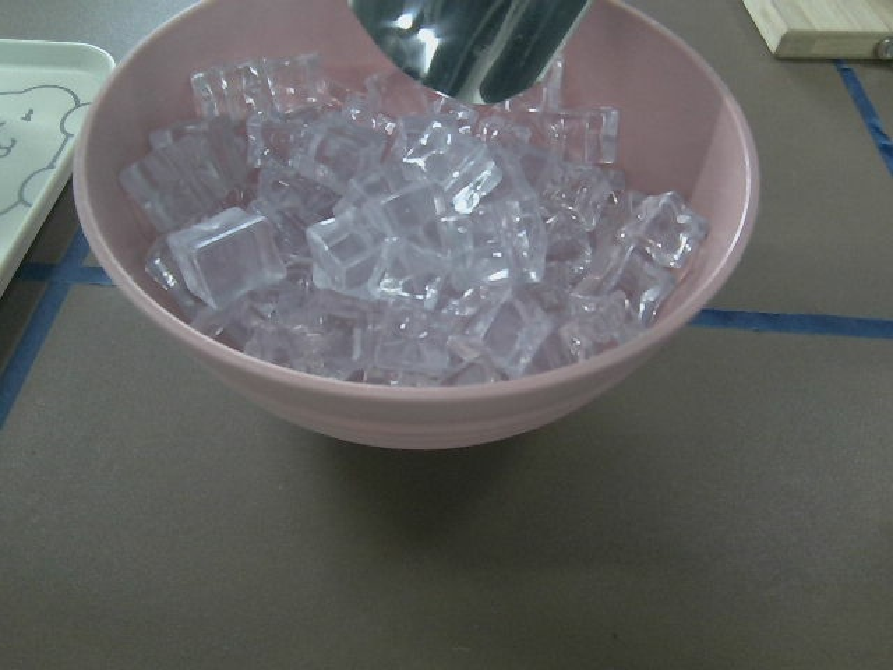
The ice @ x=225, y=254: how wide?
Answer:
Roughly 2.8 cm
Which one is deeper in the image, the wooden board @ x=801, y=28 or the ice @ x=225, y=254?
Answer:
The wooden board
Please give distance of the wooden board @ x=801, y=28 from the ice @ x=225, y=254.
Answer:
Roughly 37.6 cm
